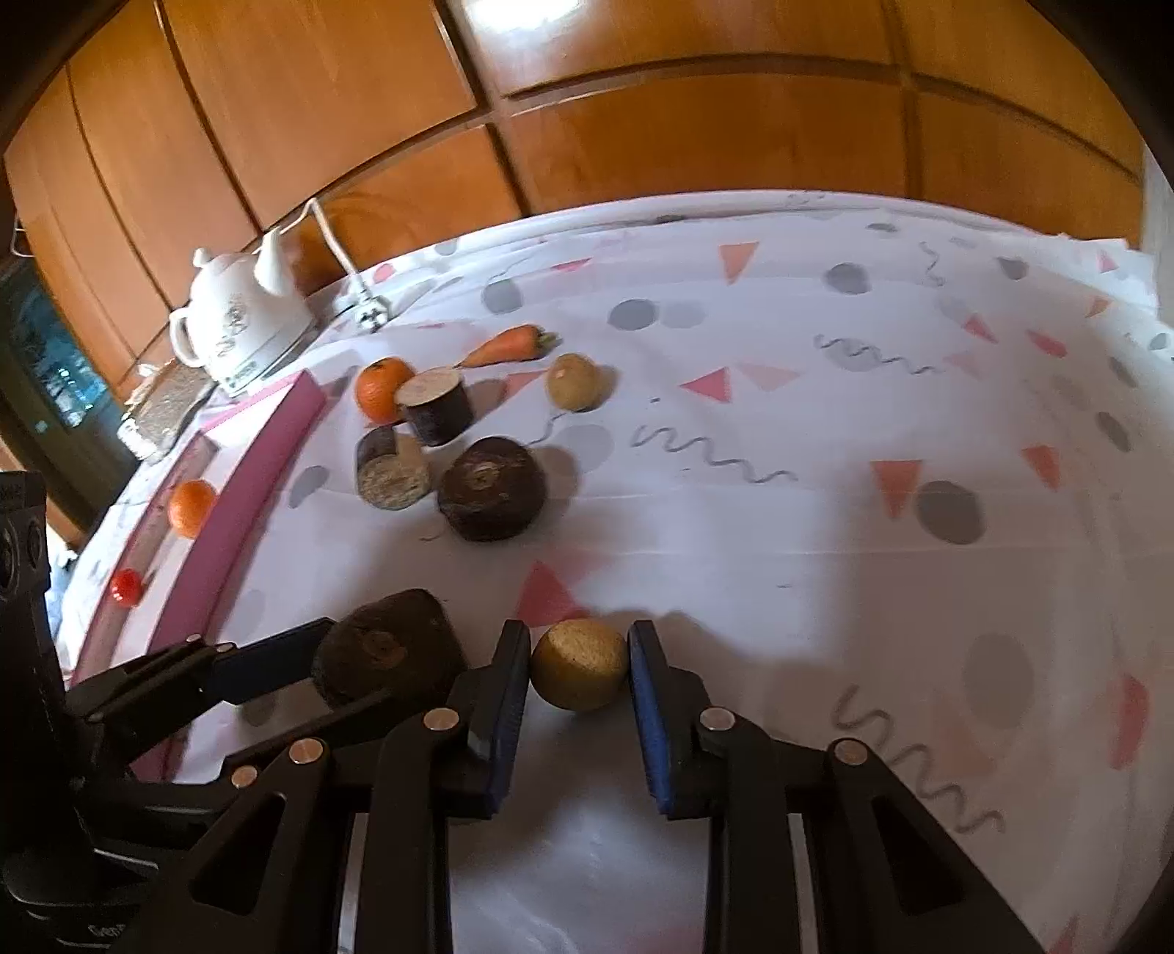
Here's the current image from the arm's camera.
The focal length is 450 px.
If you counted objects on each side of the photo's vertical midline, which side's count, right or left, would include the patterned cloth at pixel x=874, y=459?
right
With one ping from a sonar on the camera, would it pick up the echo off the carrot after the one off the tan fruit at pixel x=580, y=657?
yes
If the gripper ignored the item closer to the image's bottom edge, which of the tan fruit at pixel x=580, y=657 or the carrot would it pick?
the carrot
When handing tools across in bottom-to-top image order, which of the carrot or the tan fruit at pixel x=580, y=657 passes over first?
the tan fruit
